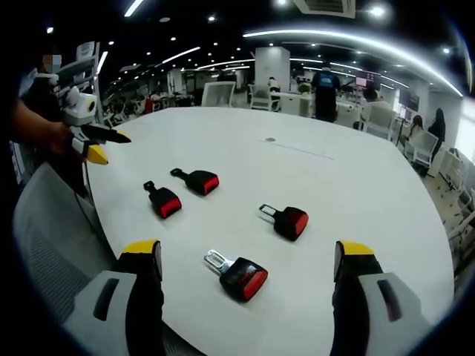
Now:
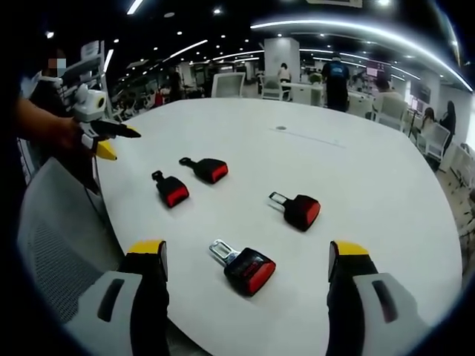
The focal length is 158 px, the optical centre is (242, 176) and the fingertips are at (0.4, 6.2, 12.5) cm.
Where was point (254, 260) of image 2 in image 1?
[248, 269]
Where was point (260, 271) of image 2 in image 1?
[253, 279]
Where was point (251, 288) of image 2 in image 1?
[245, 295]
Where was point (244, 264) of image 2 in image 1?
[239, 272]
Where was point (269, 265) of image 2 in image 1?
[262, 273]
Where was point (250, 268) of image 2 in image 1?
[244, 276]
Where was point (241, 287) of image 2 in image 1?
[236, 294]
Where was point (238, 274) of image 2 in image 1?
[233, 283]
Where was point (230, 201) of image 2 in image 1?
[222, 213]
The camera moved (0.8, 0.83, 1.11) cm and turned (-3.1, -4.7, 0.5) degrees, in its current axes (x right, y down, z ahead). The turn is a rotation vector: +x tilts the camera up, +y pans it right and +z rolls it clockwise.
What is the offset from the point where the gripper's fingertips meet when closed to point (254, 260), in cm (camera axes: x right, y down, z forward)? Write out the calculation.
Match in image 1: (248, 269)
Lens distortion: too large to triangulate
Estimated depth ≈ 16.9 cm
Right of the camera ≈ 1.5 cm
Down from the camera ≈ 10.1 cm
Offset = (right, down, depth) - fingertips = (1.5, 10.1, 16.9) - (0.4, 6.2, 12.5) = (1.1, 3.9, 4.4) cm
Would the fingertips close on that exact spot? no
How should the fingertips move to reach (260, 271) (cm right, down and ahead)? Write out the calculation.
Match in image 1: (253, 279)
Lens distortion: too large to triangulate
Estimated depth ≈ 15.8 cm
Right of the camera ≈ 2.1 cm
Down from the camera ≈ 11.1 cm
Offset = (right, down, depth) - fingertips = (2.1, 11.1, 15.8) - (0.4, 6.2, 12.5) = (1.7, 4.9, 3.3) cm
Would the fingertips close on that exact spot? no
